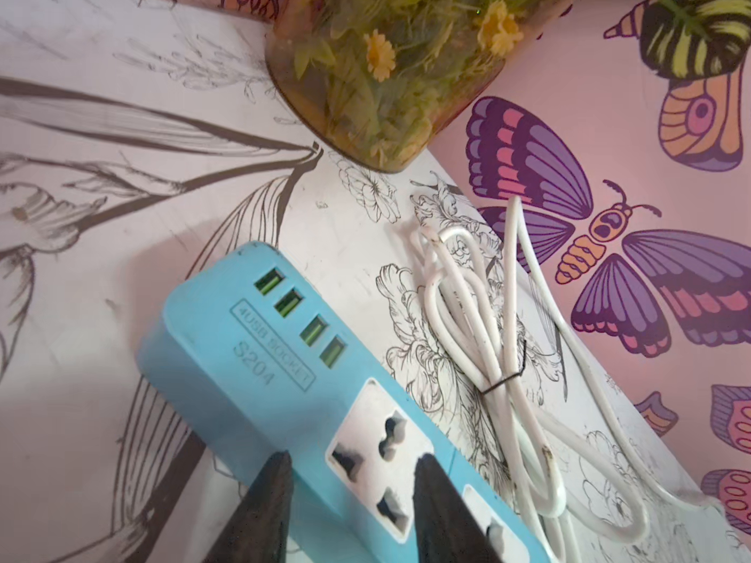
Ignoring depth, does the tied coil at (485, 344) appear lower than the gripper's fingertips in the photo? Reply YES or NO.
NO

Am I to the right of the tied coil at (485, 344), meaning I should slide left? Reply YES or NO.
NO

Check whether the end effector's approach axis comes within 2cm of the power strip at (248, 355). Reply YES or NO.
NO

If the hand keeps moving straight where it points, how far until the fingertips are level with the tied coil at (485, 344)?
10.6cm

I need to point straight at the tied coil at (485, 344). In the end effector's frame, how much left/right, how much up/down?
7.5cm to the right, 4.3cm down

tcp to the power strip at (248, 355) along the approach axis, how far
2.1cm

